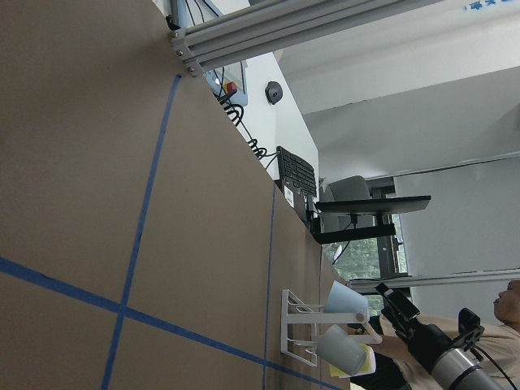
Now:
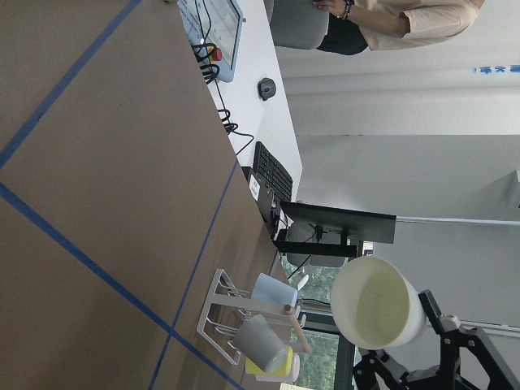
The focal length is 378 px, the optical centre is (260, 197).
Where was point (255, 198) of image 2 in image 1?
[292, 206]
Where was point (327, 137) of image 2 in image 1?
[332, 110]
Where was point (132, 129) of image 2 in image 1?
[199, 207]
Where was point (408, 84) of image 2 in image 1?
[400, 37]
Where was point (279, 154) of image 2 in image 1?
[297, 149]
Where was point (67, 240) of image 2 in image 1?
[181, 328]
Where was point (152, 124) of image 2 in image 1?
[210, 193]
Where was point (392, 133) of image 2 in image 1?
[395, 92]
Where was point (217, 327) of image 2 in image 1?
[296, 342]
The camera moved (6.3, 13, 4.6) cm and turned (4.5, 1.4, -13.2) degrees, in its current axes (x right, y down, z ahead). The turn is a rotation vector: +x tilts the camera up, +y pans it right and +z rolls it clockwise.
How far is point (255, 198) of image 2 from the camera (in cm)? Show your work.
In image 1: (292, 206)
Lens distortion: small
With the camera's turn undone = (292, 206) rotated by (-4.5, -1.4, 13.2) degrees = (277, 242)
Disparity in y = 242 - 198 = 44 px
Pixels from centre = 242 - 197 = 45 px
Depth = (focal length * move down - pixels from centre * move ahead) / disparity = (378 * 13 - 45 * 4.6) / 44 = (4914 - 207) / 44 = 4707 / 44 = 107.0 cm
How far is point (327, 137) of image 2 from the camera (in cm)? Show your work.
In image 1: (332, 110)
Lens distortion: small
With the camera's turn undone = (332, 110) rotated by (-4.5, -1.4, 13.2) degrees = (336, 158)
Disparity in y = 158 - 137 = 21 px
Pixels from centre = 158 - 197 = -39 px
Depth = (focal length * move down - pixels from centre * move ahead) / disparity = (378 * 13 - (-39) * 4.6) / 21 = (4914 - (-179.4)) / 21 = 5093.4 / 21 = 242.5 cm
